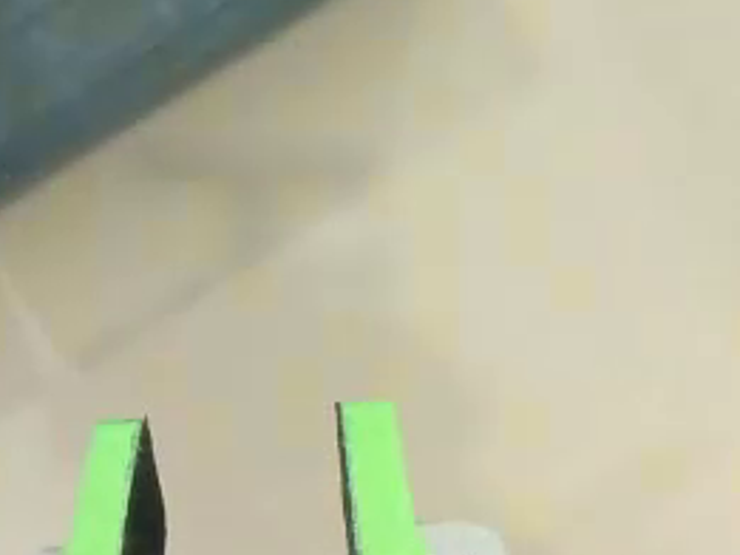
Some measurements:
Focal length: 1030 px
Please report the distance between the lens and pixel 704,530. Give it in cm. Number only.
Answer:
39.5
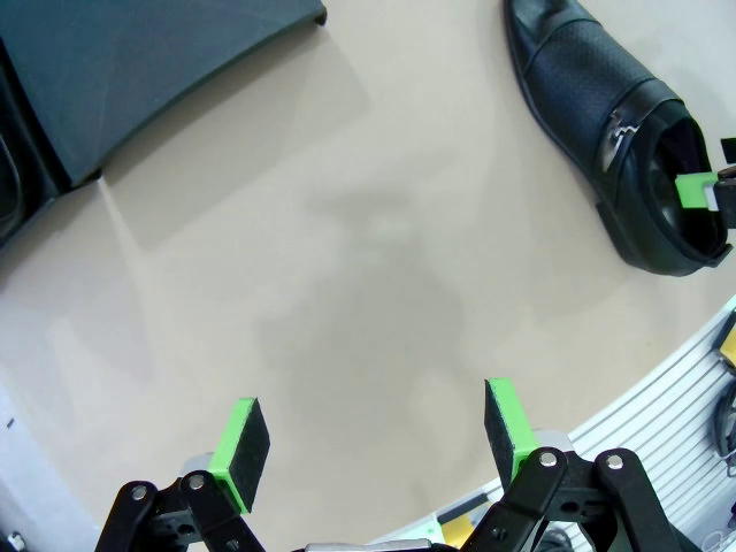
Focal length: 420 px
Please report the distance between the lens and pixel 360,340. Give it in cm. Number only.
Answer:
32.0
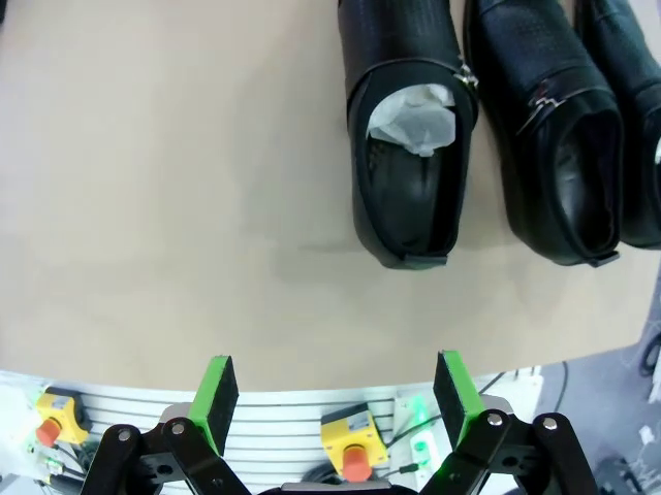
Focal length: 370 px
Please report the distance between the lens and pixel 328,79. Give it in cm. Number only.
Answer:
26.7
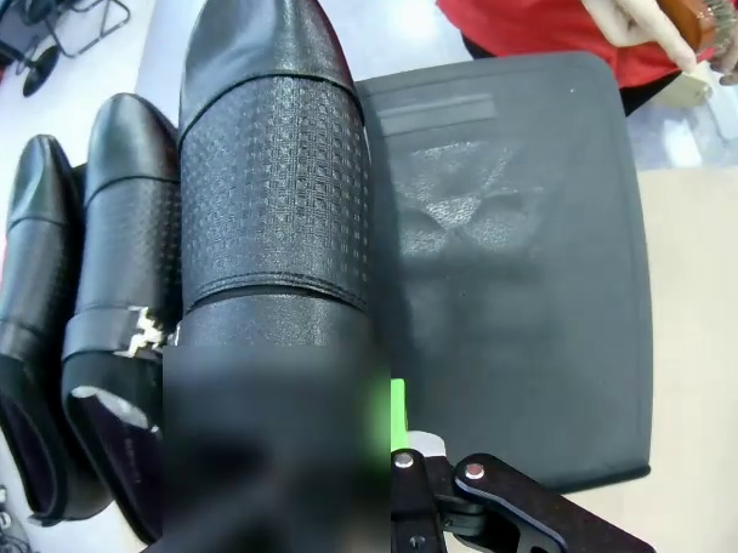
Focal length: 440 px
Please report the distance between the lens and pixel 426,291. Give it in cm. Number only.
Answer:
23.4
